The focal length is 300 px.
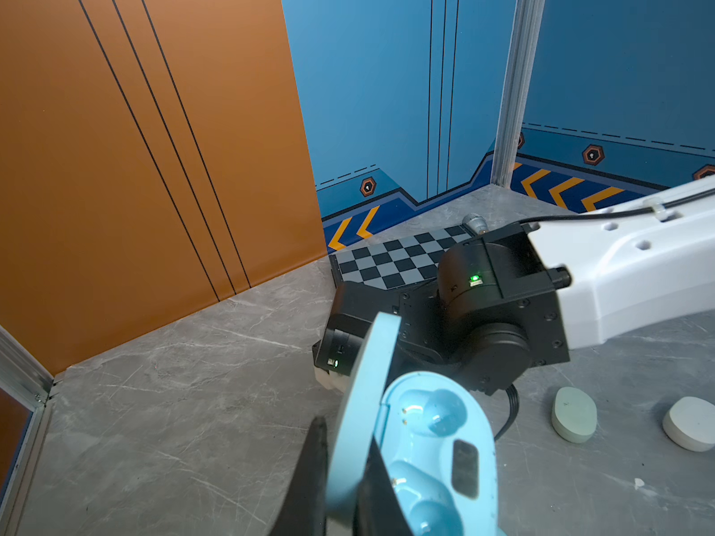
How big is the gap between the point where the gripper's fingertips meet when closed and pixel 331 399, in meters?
0.369

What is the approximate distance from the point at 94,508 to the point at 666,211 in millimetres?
609

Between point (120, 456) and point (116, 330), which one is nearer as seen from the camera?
point (120, 456)

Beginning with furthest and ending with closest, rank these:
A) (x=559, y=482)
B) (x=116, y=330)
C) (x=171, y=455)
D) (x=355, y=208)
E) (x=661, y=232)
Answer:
(x=355, y=208), (x=116, y=330), (x=171, y=455), (x=559, y=482), (x=661, y=232)

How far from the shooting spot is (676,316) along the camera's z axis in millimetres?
168

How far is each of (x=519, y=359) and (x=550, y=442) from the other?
0.935ft

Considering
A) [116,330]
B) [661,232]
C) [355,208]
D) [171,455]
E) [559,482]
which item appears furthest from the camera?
[355,208]

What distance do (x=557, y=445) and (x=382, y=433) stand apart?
1.261ft

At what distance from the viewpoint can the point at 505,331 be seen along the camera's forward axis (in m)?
0.173

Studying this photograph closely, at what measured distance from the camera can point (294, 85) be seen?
54.9cm

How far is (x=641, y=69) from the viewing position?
615 millimetres

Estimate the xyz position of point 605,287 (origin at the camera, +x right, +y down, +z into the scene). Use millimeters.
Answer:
(127, 9, 163)

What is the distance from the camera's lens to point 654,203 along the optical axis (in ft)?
0.591

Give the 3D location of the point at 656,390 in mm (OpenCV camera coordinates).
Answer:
(380, 145, 411)

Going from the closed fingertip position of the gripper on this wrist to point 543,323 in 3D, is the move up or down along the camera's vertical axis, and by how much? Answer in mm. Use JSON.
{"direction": "up", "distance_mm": 21}

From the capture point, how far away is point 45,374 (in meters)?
0.533

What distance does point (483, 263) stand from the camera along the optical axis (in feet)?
0.662

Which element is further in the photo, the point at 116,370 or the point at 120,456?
the point at 116,370

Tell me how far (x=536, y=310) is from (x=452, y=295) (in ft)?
0.159

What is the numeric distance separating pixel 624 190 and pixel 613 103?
7.03 inches

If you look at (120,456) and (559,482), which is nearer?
(559,482)

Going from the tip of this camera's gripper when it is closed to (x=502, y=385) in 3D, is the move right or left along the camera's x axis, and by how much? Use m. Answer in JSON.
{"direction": "right", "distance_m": 0.092}

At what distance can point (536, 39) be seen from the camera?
74.4 centimetres

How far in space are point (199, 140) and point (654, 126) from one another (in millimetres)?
876

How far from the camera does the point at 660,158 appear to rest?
642mm

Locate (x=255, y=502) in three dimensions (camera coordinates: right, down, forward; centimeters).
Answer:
(-12.0, 25.7, 35.0)

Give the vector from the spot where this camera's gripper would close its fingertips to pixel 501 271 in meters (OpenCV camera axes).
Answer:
(0.094, -0.047, 0.096)
